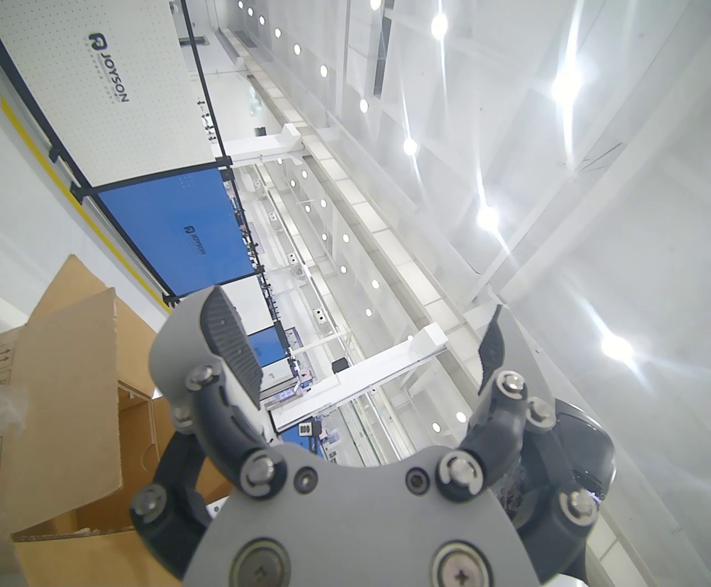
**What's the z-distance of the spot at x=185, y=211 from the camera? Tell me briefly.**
7.7 ft from the camera.

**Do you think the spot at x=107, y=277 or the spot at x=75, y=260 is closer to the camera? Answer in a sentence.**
I'd say the spot at x=75, y=260.

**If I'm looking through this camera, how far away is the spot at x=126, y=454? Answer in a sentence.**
It's roughly 1.5 ft from the lens.

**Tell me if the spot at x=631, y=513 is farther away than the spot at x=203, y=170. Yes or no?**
Yes

